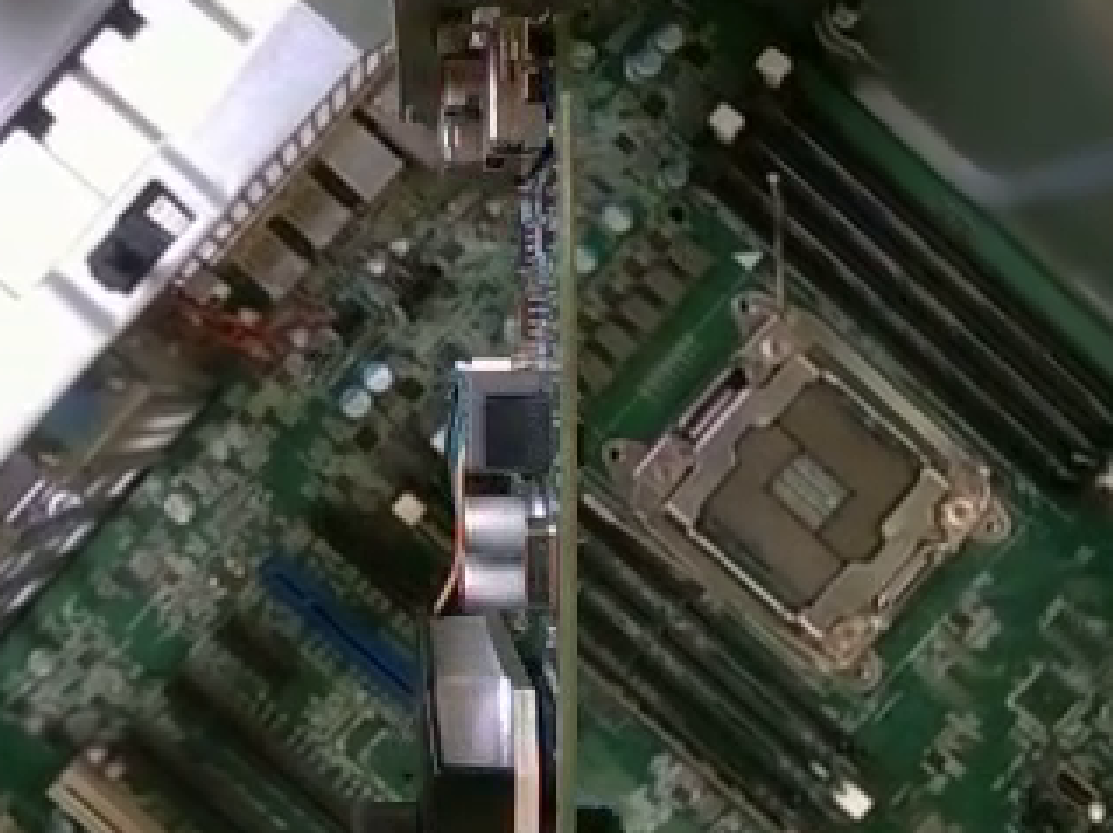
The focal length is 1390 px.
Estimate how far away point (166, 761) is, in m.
0.388
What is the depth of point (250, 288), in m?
0.373
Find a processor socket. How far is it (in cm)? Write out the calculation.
Position in the image: (803, 488)
Edges: (701, 394), (911, 589)
Apparent span = √((911 - 701)² + (589 - 394)²) = 287 px
Physical span ≈ 8.1 cm
Distance = focal length · physical span / apparent span = 1390 · 8.1 / 287 = 39.2 cm
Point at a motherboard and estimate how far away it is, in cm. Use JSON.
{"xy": [943, 600], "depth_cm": 39.0}
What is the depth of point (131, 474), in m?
0.359
